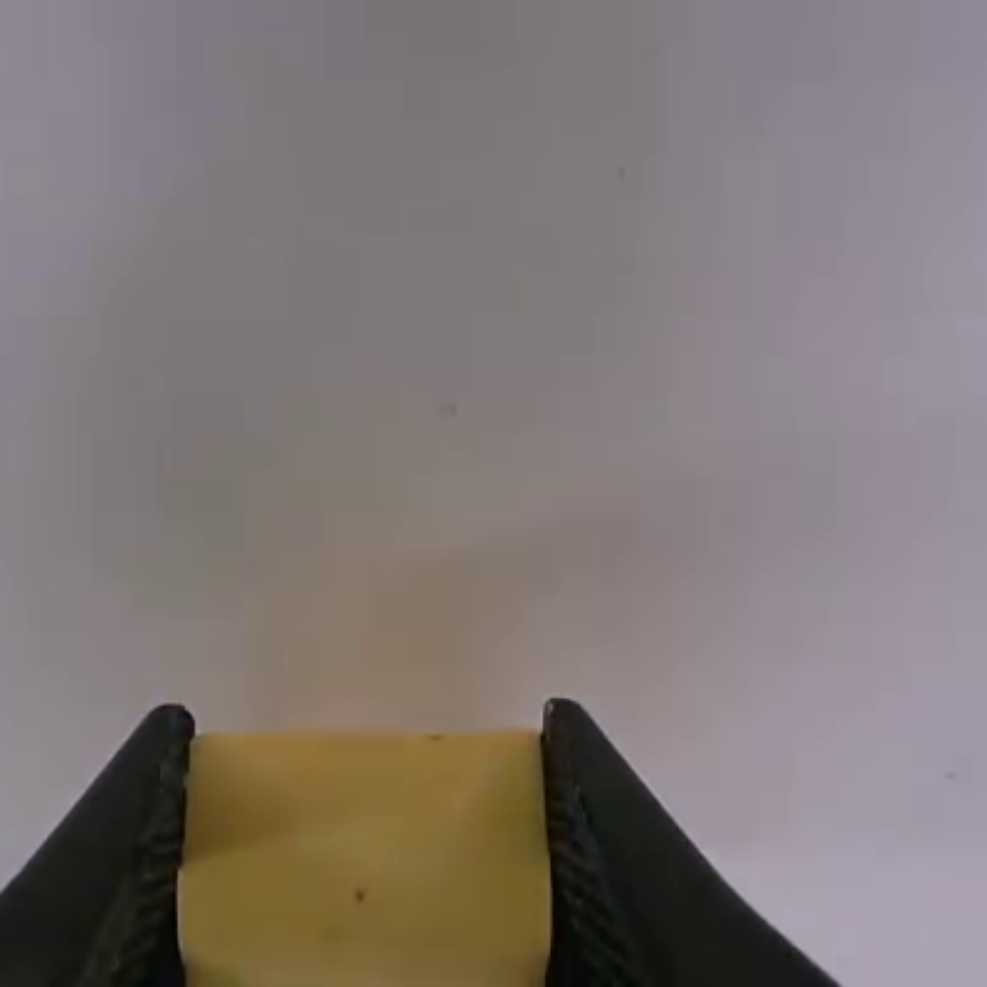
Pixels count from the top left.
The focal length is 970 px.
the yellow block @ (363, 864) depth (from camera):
0.081 m
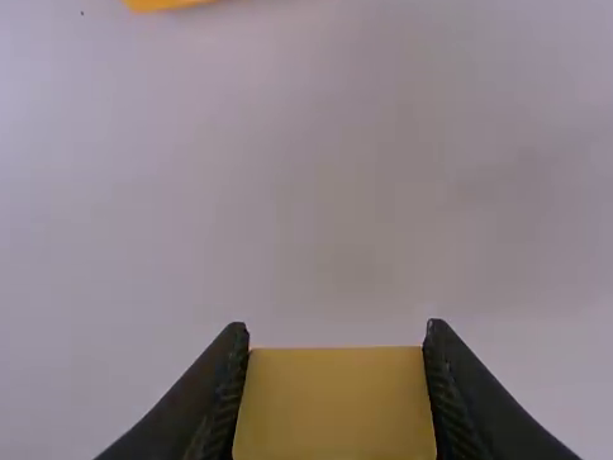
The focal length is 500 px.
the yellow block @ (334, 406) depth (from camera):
0.083 m
